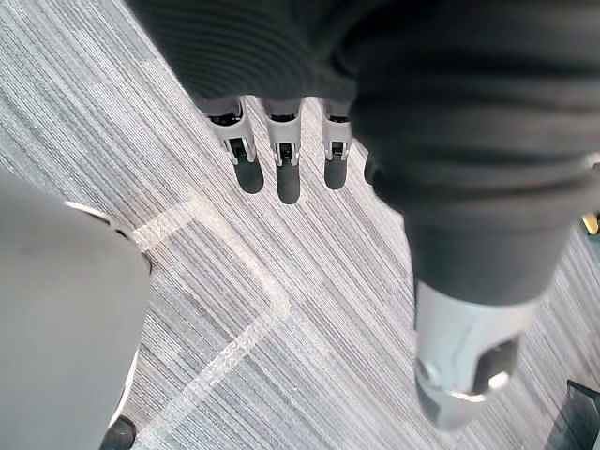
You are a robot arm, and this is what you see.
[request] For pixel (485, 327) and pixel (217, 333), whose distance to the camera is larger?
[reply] pixel (217, 333)
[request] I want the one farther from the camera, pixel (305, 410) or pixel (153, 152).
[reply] pixel (305, 410)
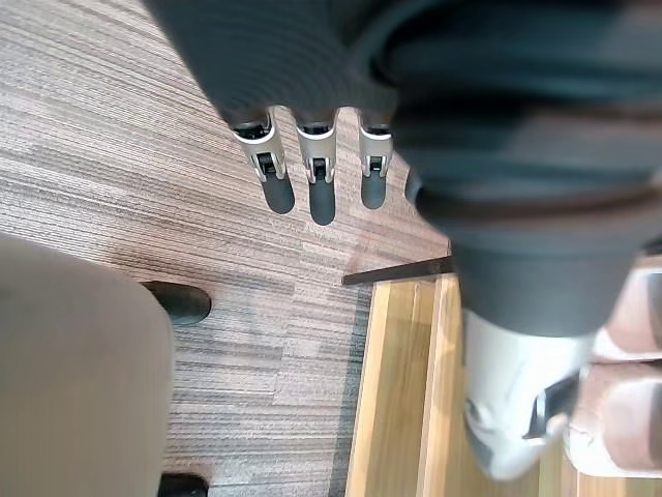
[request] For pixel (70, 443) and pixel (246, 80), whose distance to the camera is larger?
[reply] pixel (70, 443)
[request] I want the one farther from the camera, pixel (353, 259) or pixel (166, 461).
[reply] pixel (353, 259)
